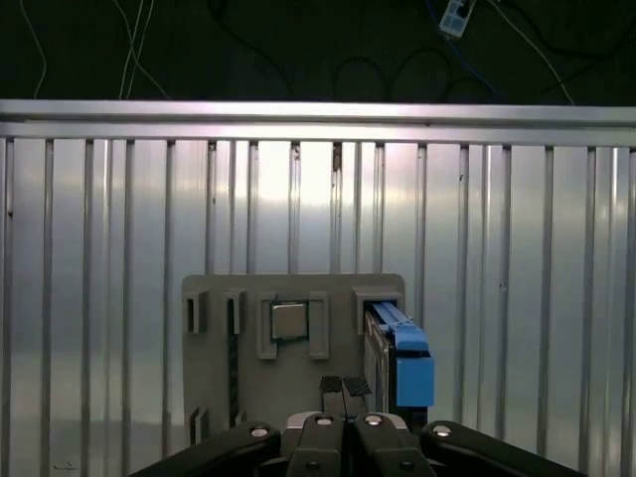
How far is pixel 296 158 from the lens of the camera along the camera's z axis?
0.382 metres

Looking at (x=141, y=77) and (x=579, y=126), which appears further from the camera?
(x=141, y=77)

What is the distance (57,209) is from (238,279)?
7.56 inches

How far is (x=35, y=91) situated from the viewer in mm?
1206

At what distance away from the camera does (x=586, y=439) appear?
36.8 cm

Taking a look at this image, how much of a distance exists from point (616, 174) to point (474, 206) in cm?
13.8

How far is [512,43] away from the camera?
1.174m

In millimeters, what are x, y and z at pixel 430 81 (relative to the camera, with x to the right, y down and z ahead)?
(344, -489, 1178)

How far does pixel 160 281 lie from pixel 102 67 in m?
1.134

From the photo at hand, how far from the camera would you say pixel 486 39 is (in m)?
1.174

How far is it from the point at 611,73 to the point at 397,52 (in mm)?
645

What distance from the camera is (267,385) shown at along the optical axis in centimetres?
36.6

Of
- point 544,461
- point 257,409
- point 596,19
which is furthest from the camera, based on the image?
point 596,19

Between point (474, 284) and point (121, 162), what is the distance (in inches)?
14.05

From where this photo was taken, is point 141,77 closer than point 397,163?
No

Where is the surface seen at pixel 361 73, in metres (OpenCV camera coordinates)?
(0.135, -0.516, 1.181)

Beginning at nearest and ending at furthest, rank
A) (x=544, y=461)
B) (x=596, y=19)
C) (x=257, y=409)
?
(x=544, y=461) < (x=257, y=409) < (x=596, y=19)

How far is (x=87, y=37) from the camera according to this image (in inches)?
47.56

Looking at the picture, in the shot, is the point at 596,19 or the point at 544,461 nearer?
the point at 544,461

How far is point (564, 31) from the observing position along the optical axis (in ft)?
3.845

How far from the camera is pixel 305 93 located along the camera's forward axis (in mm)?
1186

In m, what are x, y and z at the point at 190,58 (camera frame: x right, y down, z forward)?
(-0.386, -0.570, 1.195)

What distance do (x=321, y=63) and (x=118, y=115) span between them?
933 millimetres
